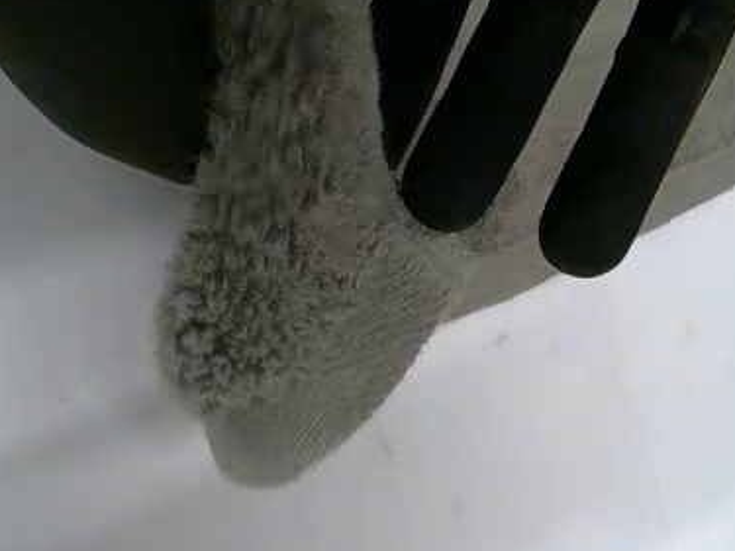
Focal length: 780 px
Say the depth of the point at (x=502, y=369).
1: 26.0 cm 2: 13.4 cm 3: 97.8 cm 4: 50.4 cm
1: 26.0 cm
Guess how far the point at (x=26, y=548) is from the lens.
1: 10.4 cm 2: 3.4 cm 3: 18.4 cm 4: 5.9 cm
3: 18.4 cm
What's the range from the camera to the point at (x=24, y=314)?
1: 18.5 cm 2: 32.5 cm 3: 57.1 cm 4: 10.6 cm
1: 18.5 cm
